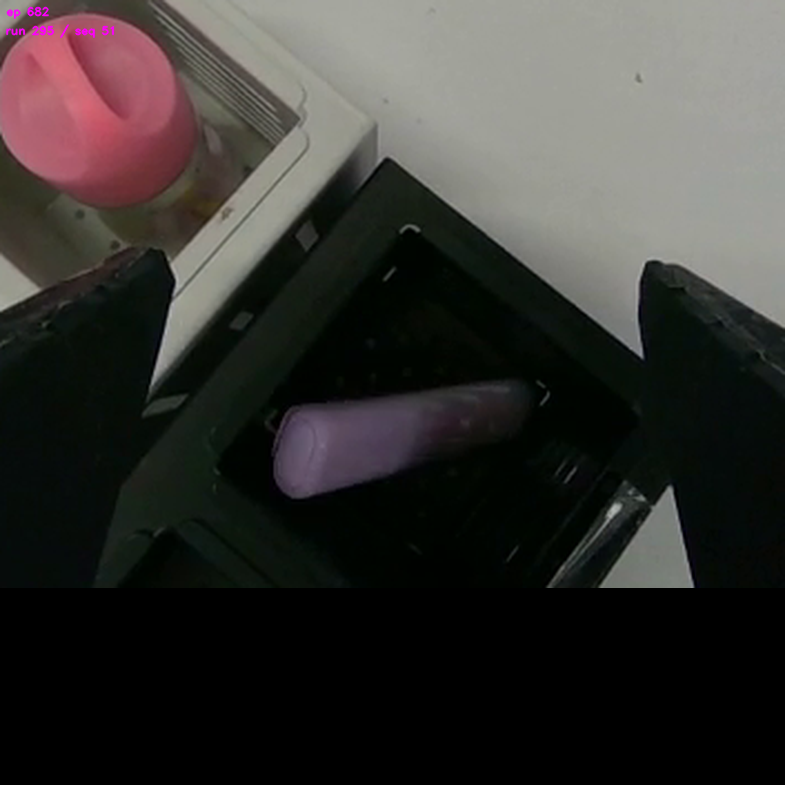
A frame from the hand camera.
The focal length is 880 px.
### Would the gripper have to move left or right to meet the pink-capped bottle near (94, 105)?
Left.

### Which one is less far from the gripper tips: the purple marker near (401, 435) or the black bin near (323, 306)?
The black bin.

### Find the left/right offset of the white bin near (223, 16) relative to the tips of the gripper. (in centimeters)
Left by 5.0 cm.

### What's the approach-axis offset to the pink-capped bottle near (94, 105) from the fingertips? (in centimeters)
~5.2 cm.

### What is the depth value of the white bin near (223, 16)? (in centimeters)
~22.9 cm.

